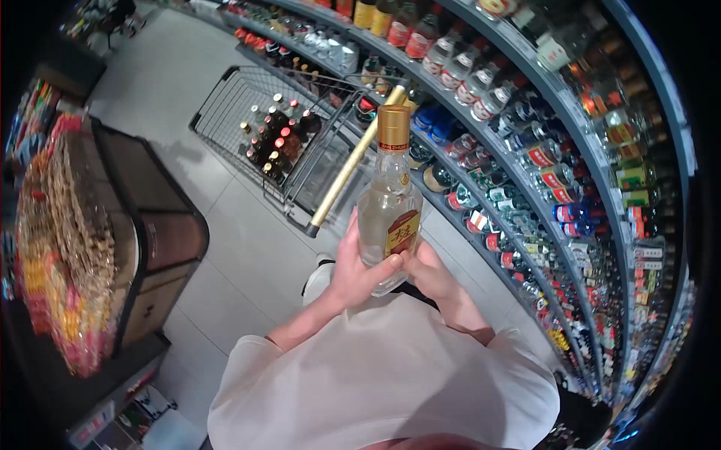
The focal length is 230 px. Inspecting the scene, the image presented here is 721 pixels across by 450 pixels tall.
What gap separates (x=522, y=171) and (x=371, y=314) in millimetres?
698

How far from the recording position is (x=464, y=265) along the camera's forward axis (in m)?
1.469

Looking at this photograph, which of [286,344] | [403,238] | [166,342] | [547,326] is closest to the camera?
[403,238]

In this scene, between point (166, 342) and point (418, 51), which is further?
point (166, 342)

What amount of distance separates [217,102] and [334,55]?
1.928 feet

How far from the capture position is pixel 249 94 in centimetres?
96.2

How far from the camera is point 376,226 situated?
0.858ft

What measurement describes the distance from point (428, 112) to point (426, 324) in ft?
2.747

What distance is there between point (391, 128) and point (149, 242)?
1.209 meters

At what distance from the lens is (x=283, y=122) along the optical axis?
0.883 metres

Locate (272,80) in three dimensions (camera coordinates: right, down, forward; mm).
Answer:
(-345, -645, 822)

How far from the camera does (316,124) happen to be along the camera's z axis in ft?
3.193

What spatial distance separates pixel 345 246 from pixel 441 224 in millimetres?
1289

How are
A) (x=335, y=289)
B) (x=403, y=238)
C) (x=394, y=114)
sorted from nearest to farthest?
1. (x=394, y=114)
2. (x=403, y=238)
3. (x=335, y=289)

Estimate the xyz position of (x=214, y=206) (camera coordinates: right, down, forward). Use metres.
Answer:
(-0.938, -0.142, 1.387)

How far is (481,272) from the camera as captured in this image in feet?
4.699

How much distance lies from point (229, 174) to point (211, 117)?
54.7 cm

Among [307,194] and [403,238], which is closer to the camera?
[403,238]

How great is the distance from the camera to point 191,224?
4.101 feet

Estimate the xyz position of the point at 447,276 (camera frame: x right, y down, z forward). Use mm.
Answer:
(147, 75, 325)

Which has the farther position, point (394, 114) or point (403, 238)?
point (403, 238)

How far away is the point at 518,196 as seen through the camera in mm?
785

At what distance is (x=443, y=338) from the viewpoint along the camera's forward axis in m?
0.276
